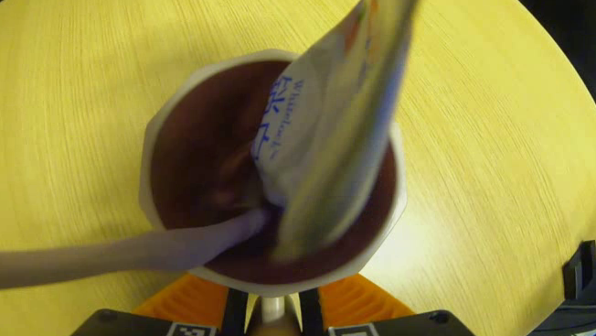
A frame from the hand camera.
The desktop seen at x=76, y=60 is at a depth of 20.1 cm.
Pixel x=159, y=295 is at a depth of 9.7 cm.
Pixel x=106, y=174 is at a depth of 18.9 cm.
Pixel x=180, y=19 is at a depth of 21.9 cm.
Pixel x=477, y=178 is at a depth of 21.6 cm.
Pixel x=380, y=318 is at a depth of 8.7 cm.
